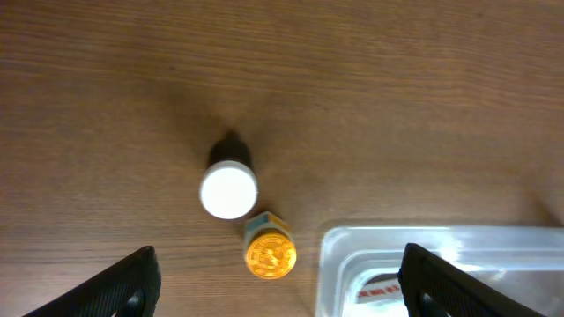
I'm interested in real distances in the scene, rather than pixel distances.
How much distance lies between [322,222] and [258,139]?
0.335 feet

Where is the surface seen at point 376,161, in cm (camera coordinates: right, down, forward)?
(9.3, 0.2, 28.2)

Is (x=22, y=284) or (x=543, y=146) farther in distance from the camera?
(x=543, y=146)

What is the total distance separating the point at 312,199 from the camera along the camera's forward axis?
0.277 metres

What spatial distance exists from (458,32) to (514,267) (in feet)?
0.875

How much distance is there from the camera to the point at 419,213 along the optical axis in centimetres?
29.5

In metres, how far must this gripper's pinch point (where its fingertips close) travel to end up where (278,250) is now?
0.134

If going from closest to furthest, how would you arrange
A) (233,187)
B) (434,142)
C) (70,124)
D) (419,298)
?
(419,298) → (233,187) → (70,124) → (434,142)

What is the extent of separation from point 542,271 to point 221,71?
41.6 cm

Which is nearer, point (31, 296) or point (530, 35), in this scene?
point (31, 296)

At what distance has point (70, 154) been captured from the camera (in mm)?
243

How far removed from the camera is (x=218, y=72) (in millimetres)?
252

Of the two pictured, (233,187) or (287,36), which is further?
(287,36)

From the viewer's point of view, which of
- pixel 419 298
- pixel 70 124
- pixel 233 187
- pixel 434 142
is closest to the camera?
pixel 419 298

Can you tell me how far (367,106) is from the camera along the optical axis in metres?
0.274

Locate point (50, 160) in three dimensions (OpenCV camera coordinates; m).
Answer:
(-0.198, 0.001, 0.242)

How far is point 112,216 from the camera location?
0.833ft

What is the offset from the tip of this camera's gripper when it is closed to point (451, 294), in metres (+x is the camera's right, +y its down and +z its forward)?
(0.042, -0.001, -0.027)

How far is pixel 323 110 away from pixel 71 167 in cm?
22.8

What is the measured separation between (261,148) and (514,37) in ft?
0.916

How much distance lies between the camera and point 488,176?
0.990 ft

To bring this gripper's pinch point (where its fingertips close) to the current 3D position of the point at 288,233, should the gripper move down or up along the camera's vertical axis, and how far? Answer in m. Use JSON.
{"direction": "down", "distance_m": 0.029}

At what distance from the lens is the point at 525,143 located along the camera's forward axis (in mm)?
303

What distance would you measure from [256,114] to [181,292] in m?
0.183

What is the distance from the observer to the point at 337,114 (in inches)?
10.66

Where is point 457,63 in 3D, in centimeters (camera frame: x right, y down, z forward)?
(17.4, -9.5, 28.2)

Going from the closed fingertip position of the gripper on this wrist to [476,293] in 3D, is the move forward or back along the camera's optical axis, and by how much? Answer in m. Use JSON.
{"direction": "back", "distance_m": 0.033}
